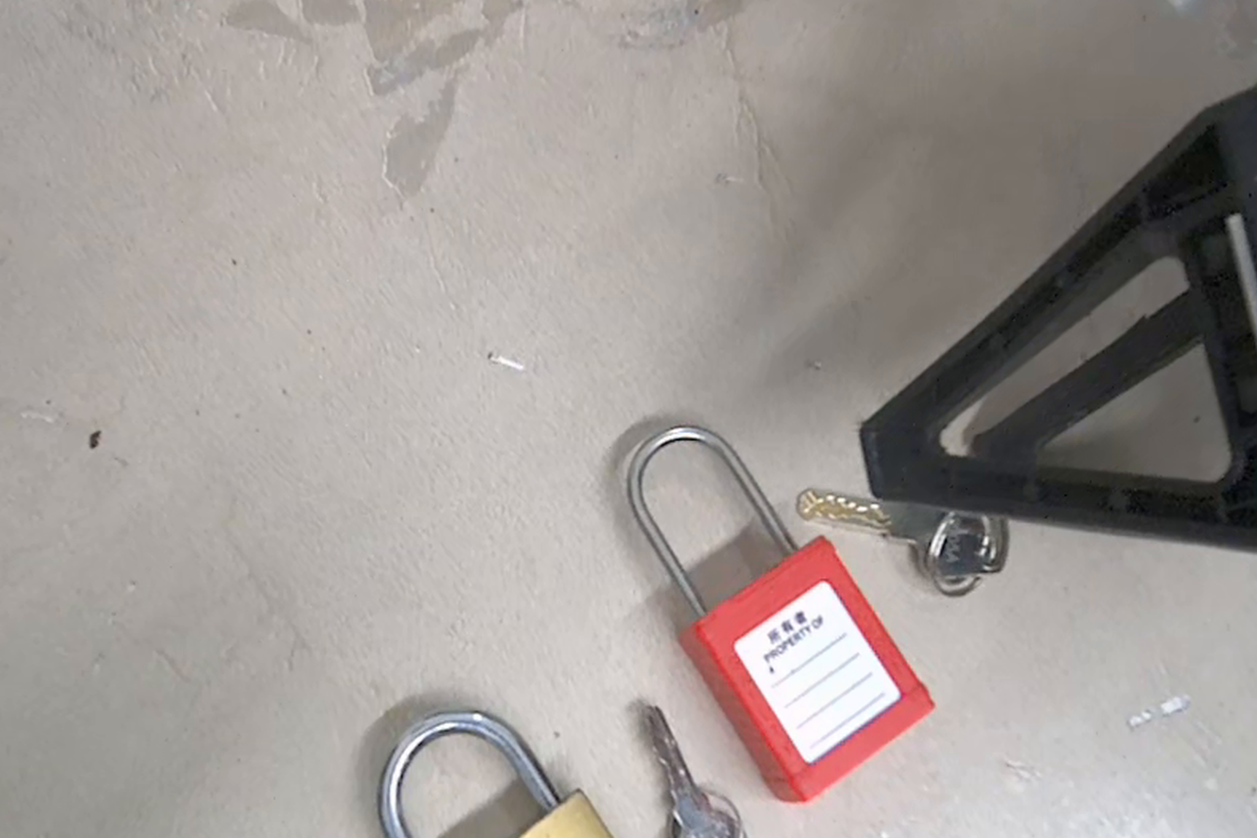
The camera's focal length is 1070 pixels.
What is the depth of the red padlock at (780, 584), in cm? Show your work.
Physical size ≈ 4.1 cm
Opposite edges: (686, 646), (834, 550)
Apparent size = √((834 − 686)² + (646 − 550)²) = 176 px
Depth = focal length × physical size / apparent size = 1070 × 4.1 / 176 = 24.9 cm
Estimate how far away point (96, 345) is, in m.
0.273
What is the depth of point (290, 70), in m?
0.291
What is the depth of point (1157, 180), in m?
0.166
